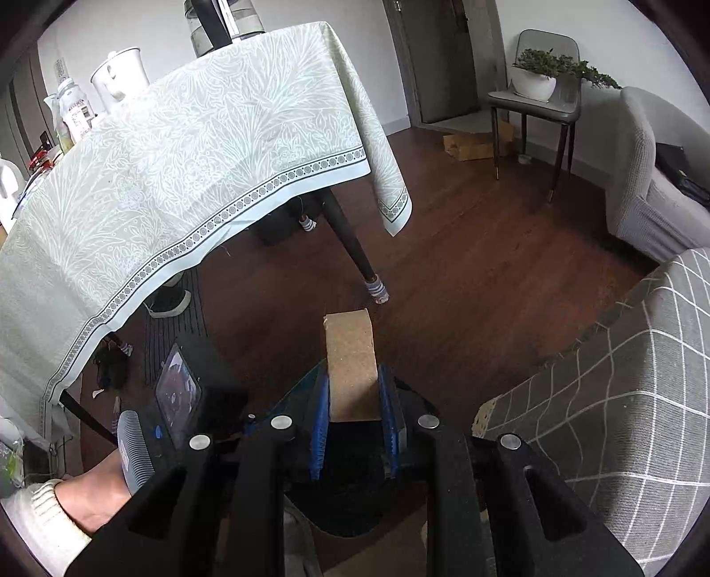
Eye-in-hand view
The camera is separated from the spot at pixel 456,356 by sixty-four centimetres.
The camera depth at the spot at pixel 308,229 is one hundred thirteen centimetres.
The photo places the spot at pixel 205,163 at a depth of thirty centimetres.
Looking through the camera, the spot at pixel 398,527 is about forty-two centimetres away.
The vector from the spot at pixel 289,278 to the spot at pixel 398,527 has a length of eighty-five centimetres.
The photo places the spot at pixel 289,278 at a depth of ninety-eight centimetres.
